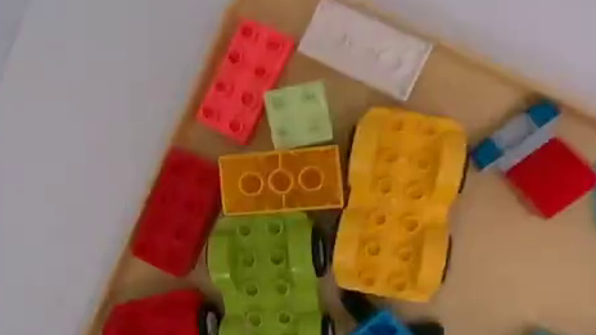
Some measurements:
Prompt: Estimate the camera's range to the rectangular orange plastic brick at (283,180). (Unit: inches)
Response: 10.4 in from the camera.

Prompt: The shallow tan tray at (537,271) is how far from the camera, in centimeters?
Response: It's roughly 27.3 cm from the lens.

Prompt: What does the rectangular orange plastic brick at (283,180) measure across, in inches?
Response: About 1.2 in, judging by the image.

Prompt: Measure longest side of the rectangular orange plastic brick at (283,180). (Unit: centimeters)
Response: Best guess, 6.5 cm.

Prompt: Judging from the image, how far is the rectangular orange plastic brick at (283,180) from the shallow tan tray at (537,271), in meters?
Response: I get 0.146 m.

